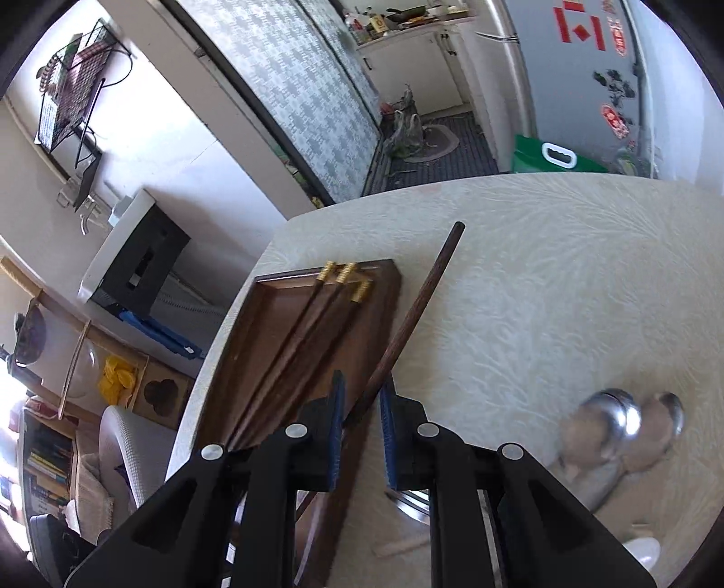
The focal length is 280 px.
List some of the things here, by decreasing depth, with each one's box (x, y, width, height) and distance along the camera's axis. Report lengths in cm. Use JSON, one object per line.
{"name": "green bag", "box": [512, 135, 96, 38], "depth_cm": 55.6}
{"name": "brown wooden tray", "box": [195, 260, 206, 326], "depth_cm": 30.0}

